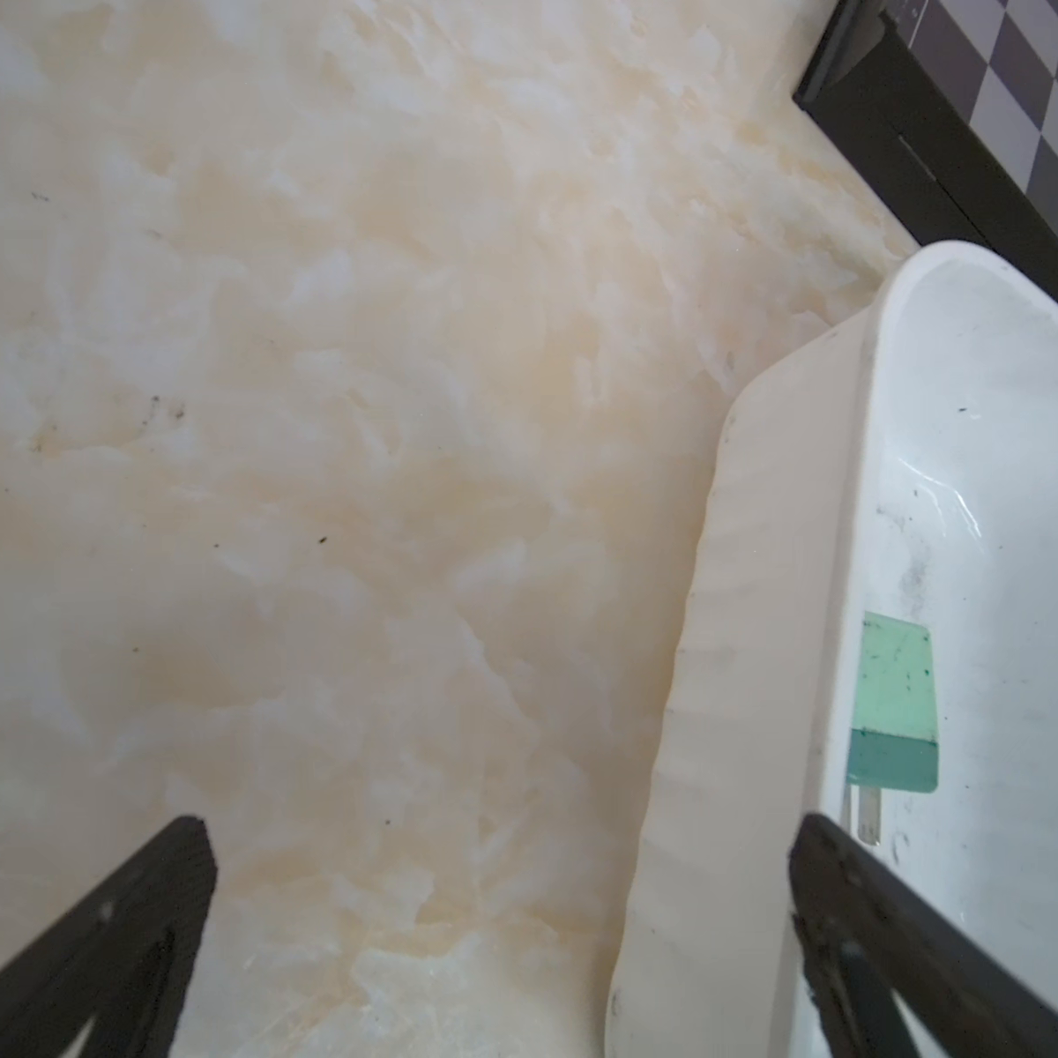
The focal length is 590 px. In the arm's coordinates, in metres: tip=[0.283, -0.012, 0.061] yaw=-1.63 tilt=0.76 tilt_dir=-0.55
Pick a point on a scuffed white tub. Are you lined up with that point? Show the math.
Scuffed white tub: at (956, 479)
Spot straight below the gripper: (419, 781)
Error right in the picture ≈ 0.200 m
Error up in the picture ≈ 0.084 m
Picture right, in the arm's axes = (cos(yaw), sin(yaw)) = (cos(-1.63), sin(-1.63)) = (-0.059, -0.998)
Picture up, in the arm's axes = (-sin(yaw), cos(yaw)) = (0.998, -0.059)
Move = error right × picture right + error up × picture up = 0.200 × (-0.059, -0.998) + 0.084 × (0.998, -0.059) = (0.072, -0.205) m
Goal = tip + move = (0.283, -0.012) + (0.072, -0.205) = (0.355, -0.217) m
Length of the move = √(0.072² + (-0.205)²) = 0.217 m
Lined up (within 0.02 m)? 0.217 ≥ 0.02, so no
